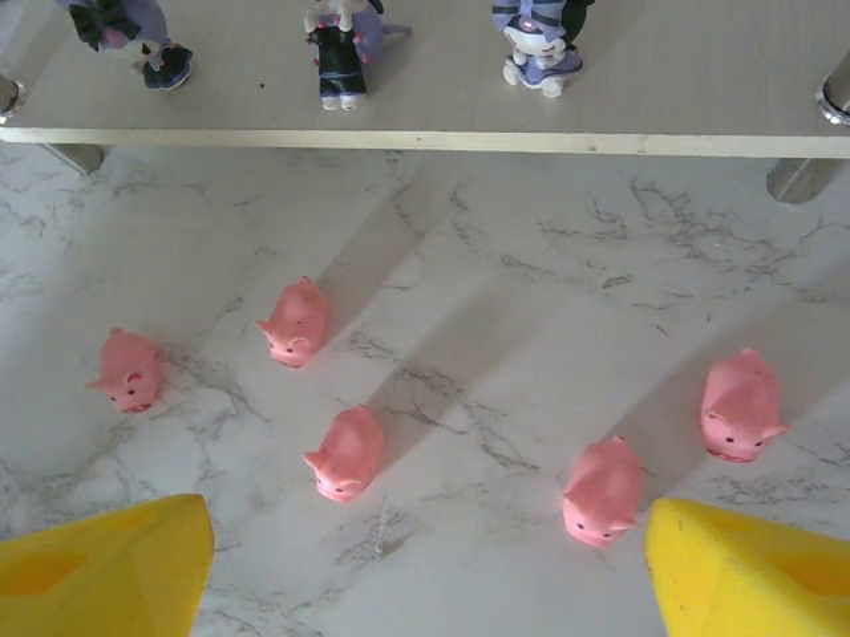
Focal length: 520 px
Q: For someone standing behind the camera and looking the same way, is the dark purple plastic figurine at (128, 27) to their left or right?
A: left
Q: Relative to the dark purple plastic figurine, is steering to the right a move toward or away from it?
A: away from
